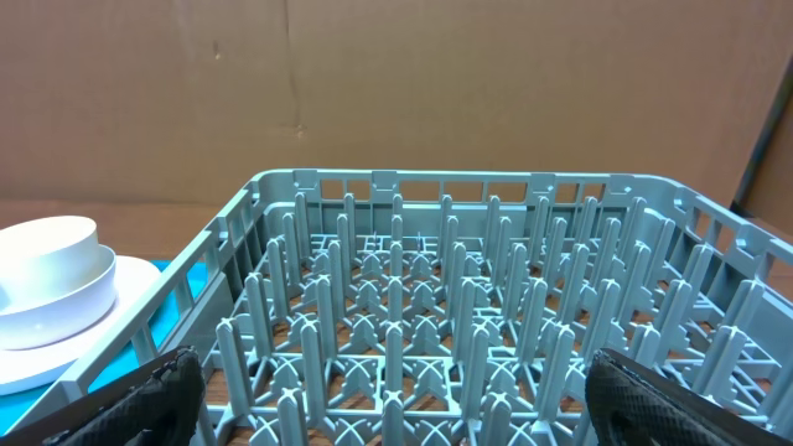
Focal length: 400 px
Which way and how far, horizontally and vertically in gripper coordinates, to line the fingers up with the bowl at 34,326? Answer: 0.294 meters left / 0.142 meters down
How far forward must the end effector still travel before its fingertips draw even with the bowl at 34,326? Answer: 0.186 meters
